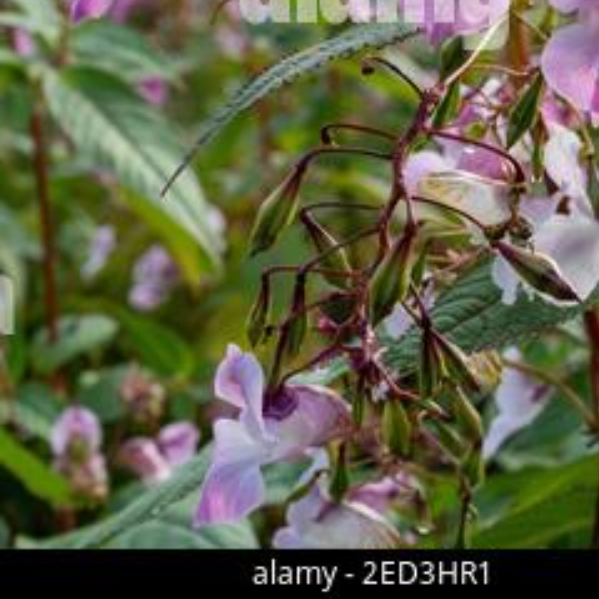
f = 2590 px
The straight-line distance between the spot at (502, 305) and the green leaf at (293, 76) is 0.066 m.
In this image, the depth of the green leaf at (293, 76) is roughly 0.441 m.
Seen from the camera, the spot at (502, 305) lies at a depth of 0.476 m.
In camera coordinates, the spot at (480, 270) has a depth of 0.484 m.
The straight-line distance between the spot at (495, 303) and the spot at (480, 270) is 0.010 m.
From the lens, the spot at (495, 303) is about 0.476 m away.
